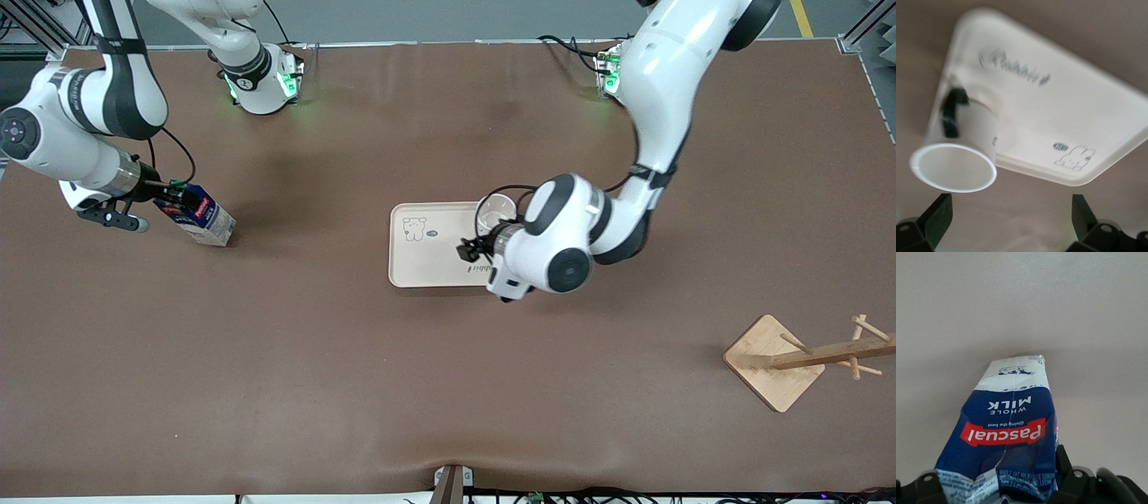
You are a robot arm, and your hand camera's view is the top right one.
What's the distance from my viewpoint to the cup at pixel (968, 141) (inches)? 8.6 inches
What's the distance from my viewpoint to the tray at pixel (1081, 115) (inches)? 11.6 inches
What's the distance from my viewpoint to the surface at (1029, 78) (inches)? 9.9 inches
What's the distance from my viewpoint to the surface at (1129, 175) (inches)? 15.7 inches
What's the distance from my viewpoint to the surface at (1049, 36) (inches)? 8.7 inches
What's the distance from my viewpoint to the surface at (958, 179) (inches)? 10.8 inches
